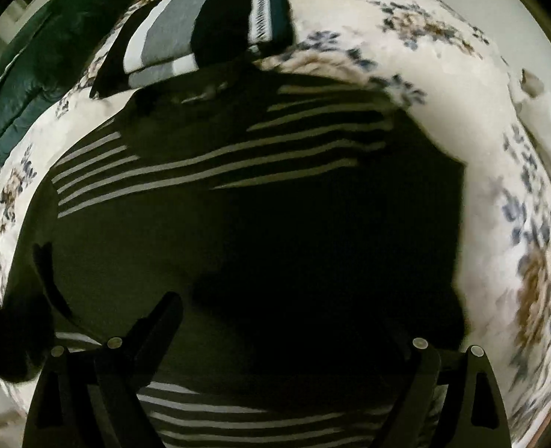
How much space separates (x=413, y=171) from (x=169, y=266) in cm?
20.4

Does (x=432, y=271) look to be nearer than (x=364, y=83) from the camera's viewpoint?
Yes

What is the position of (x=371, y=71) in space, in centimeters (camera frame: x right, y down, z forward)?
(11.0, -17.3, 19.9)

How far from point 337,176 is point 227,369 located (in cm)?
15.8

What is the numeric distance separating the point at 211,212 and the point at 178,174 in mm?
46

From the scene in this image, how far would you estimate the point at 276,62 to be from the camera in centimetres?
20.4

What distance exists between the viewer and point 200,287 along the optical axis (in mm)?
148

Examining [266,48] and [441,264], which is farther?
[266,48]

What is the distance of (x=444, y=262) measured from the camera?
13.9 cm

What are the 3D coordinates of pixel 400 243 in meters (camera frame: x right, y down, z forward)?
(0.089, 0.013, 0.145)

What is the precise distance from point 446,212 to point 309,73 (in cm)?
18.9

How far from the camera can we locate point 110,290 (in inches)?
5.96

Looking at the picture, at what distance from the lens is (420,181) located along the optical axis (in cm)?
15.5

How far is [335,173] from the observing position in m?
0.16

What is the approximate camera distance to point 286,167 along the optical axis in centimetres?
16.4

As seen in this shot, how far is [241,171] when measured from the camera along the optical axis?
165 millimetres
